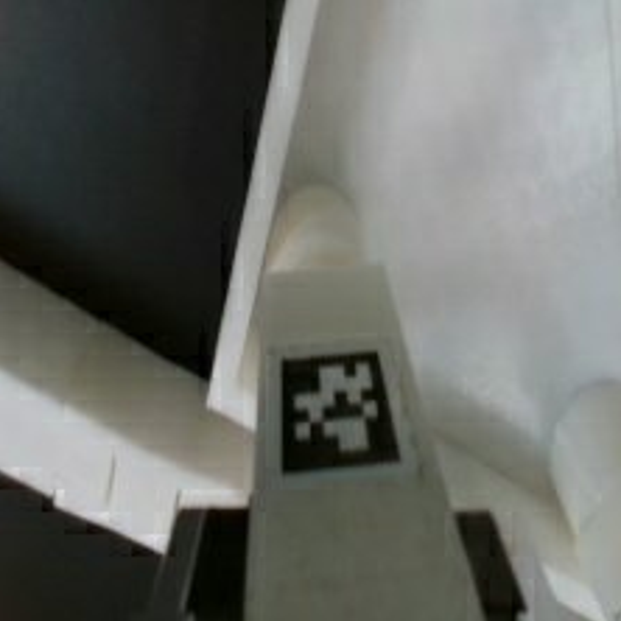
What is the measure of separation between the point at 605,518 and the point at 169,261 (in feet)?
0.48

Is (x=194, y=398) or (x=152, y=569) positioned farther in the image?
(x=152, y=569)

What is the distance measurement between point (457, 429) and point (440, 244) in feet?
0.14

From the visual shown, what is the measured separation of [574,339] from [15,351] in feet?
0.60

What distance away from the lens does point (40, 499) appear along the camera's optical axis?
0.549ft

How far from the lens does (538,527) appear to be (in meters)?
0.16

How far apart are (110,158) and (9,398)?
0.05 metres

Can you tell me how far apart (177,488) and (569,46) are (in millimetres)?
139

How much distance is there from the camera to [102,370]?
13.8cm

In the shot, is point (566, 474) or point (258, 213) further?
point (566, 474)

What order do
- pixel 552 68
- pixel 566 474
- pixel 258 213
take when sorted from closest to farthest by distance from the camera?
pixel 258 213, pixel 552 68, pixel 566 474

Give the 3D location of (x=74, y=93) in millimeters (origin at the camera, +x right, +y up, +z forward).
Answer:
(-69, 36, 130)

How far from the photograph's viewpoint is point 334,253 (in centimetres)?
12.5

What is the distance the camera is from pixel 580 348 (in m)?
0.16

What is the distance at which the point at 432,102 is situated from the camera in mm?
133

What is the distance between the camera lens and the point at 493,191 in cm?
14.1

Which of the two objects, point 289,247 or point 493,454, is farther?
point 493,454

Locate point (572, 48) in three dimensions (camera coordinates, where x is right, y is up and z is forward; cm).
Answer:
(7.8, 4.4, 13.0)

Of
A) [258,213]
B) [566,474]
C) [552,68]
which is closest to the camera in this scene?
[258,213]

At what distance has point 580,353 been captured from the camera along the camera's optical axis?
6.23 inches

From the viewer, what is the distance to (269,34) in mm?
128

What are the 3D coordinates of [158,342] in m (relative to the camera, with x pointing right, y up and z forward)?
(-0.052, -0.006, 0.152)
